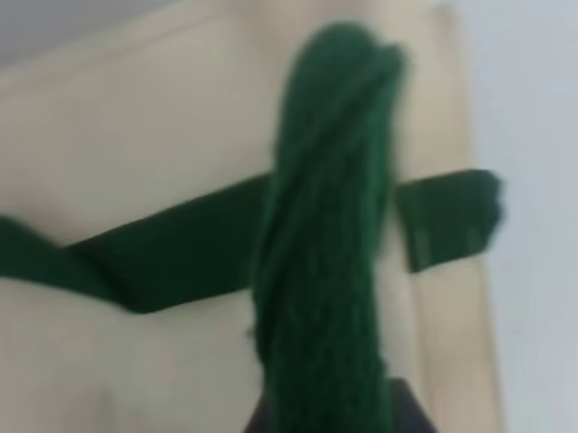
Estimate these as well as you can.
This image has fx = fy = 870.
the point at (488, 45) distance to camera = 41.9cm
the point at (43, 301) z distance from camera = 39.8cm
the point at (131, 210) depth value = 38.6cm
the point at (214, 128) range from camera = 38.2cm
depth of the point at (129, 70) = 39.4cm
